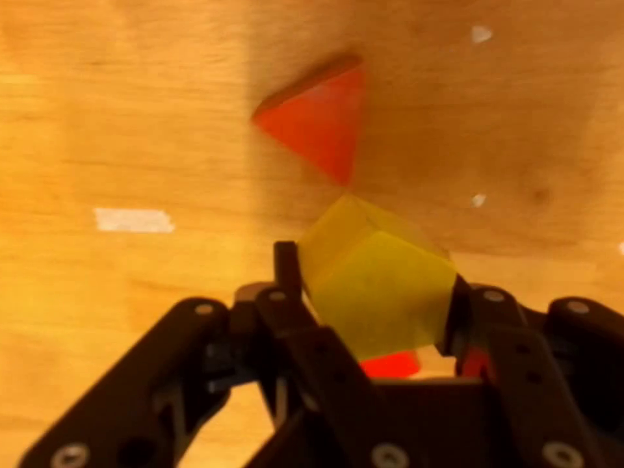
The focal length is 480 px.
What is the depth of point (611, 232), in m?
0.223
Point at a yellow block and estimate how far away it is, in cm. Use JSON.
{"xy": [380, 275], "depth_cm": 13.3}
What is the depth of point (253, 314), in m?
0.124
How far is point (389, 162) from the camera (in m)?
0.223
